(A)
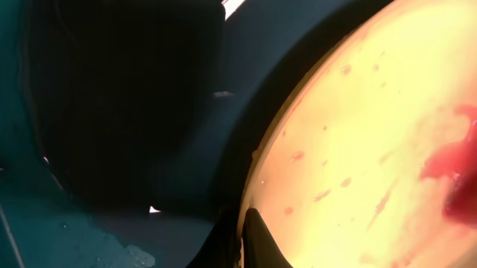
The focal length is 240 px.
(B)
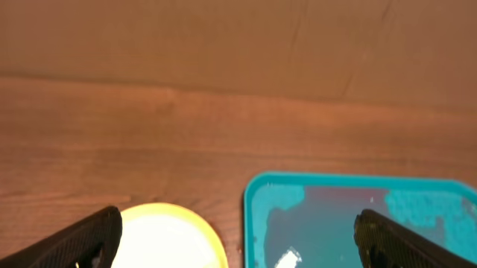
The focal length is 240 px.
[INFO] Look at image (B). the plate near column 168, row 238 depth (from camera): 12.2 inches
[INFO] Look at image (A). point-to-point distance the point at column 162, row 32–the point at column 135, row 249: 3.1 inches
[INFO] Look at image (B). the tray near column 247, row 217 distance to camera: 13.6 inches
